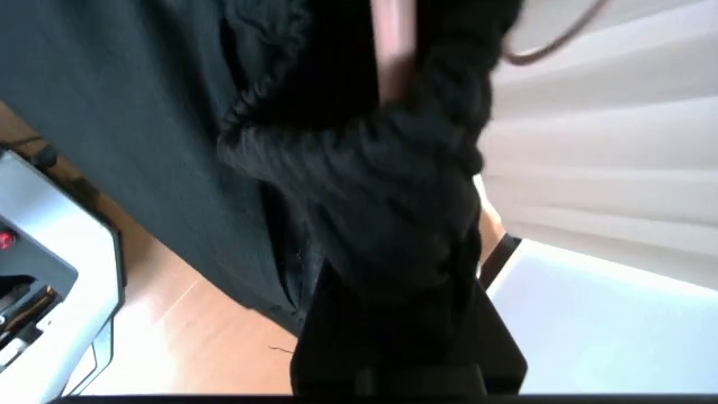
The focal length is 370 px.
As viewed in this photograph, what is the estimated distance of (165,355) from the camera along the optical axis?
1.072m

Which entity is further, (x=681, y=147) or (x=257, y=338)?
(x=257, y=338)

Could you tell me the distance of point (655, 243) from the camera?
3.212 ft

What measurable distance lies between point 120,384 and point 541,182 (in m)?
1.387

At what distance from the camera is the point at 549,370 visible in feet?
3.567

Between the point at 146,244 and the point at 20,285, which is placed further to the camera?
the point at 146,244

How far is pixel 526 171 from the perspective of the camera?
1.123 metres

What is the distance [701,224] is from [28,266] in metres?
1.432

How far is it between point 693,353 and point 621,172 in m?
0.501

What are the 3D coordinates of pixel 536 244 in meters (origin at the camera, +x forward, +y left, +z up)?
(1.445, -0.712, -0.173)

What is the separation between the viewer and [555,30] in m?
0.669

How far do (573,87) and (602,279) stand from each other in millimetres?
733

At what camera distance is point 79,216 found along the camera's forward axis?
2.349 feet

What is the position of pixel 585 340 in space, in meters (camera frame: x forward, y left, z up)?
(1.079, -0.687, -0.420)

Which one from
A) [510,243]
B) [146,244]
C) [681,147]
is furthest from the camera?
[510,243]

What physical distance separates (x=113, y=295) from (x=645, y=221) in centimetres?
129.8

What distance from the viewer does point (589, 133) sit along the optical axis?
0.821m

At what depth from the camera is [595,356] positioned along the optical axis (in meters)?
1.031

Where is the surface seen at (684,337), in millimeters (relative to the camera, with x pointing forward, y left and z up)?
(926, -849, -352)

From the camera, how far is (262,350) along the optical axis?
1.209 m

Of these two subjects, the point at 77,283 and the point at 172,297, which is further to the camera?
the point at 172,297

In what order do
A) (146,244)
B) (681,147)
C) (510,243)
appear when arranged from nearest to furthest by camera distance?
(681,147), (146,244), (510,243)

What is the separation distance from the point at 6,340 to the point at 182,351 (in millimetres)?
437
